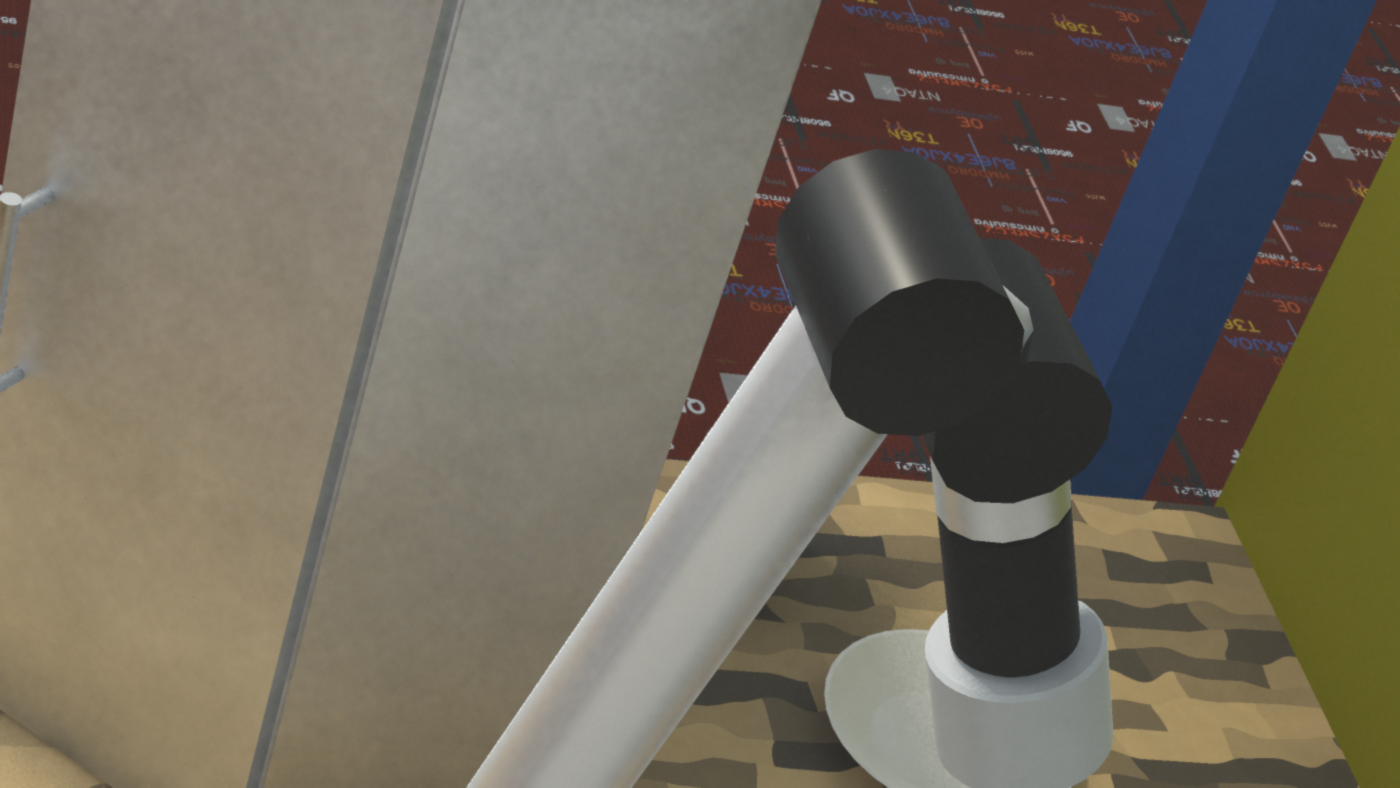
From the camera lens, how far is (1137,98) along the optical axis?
438.2 centimetres

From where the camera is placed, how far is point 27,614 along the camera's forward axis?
1.644m

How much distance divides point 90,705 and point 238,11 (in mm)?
462

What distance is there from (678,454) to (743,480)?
7.279ft

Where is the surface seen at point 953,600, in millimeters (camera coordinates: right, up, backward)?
(113, -92, -1310)

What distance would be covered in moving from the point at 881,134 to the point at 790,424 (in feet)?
9.716

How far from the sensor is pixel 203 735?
1608mm

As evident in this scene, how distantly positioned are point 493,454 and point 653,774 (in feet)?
1.205

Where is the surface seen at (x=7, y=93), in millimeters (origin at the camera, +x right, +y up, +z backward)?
(-849, 369, -3610)

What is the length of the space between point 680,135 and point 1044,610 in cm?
29.0

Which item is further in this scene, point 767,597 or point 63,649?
point 63,649

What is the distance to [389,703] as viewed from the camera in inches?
63.00

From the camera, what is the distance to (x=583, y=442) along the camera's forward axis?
1512 millimetres

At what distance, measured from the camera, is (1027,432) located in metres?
1.226

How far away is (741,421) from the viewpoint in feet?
3.882

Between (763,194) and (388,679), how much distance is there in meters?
2.356

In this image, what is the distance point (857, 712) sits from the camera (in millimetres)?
1880

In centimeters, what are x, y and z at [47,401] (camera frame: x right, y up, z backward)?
(-34.6, -0.4, -156.1)

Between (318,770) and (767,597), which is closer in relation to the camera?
(767,597)

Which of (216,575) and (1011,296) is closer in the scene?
(1011,296)

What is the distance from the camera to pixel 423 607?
1.560 m
